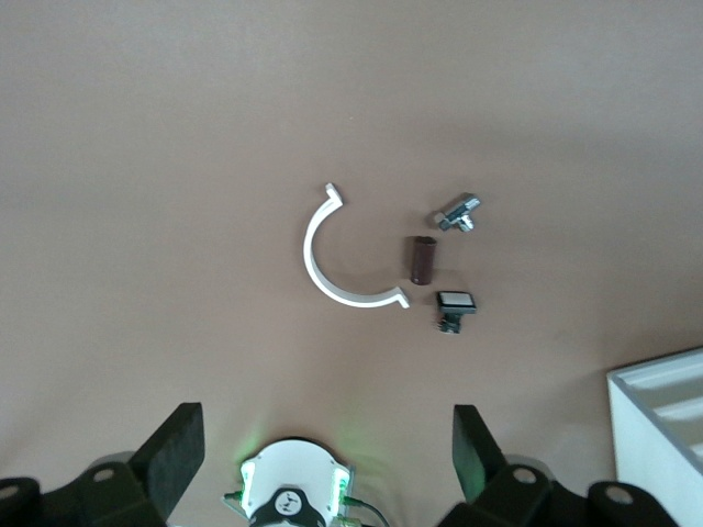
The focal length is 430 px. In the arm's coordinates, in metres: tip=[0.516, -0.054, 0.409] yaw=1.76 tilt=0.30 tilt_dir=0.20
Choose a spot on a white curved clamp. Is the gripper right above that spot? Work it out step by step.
White curved clamp: at (357, 301)
Going straight down, the gripper lands at: (344, 193)
Gap right in the image ≈ 0.015 m
Gap up in the image ≈ -0.149 m
Image right, in the arm's axes = (cos(yaw), sin(yaw)) = (cos(1.76), sin(1.76)) = (-0.188, 0.982)
Image up, in the arm's axes = (-sin(yaw), cos(yaw)) = (-0.982, -0.188)
Move = gap right · image right + gap up · image up = 0.015 · (-0.188, 0.982) + (-0.149) · (-0.982, -0.188) = (0.143, 0.043) m
Target = tip + move = (0.516, -0.054) + (0.143, 0.043) = (0.659, -0.011) m
Length of the move = √(0.143² + 0.043²) = 0.149 m
Lined up (within 0.02 m)? 0.149 ≥ 0.02, so no
